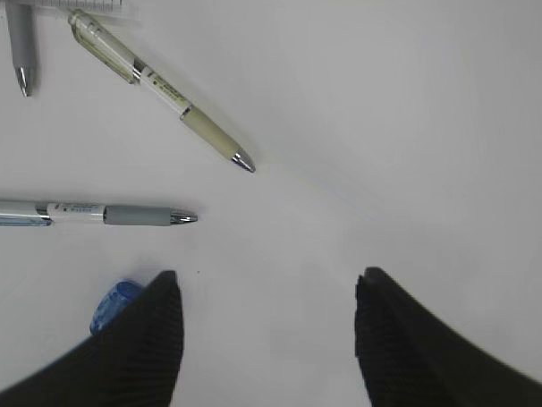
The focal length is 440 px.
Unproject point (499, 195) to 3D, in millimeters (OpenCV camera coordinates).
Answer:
(148, -5, 287)

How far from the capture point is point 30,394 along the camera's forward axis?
6.7 centimetres

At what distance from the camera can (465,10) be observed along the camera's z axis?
0.870 ft

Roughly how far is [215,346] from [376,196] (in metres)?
0.145

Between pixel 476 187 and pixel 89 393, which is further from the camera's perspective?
pixel 476 187

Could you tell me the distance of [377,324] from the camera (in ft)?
0.327

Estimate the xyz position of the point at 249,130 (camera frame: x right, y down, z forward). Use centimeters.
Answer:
(-1.4, -4.6, 27.2)

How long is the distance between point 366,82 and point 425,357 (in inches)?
8.69

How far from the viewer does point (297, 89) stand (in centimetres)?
26.9

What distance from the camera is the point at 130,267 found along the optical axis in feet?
0.935

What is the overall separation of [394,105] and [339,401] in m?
0.203

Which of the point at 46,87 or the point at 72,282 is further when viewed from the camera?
the point at 72,282

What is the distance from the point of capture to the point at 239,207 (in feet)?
0.921

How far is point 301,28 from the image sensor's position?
10.36 inches

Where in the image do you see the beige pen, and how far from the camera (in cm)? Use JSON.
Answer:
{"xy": [164, 89], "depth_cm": 25.7}

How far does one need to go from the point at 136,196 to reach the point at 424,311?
21.9 cm

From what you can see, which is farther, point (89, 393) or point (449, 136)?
point (449, 136)

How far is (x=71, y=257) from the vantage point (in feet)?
0.925
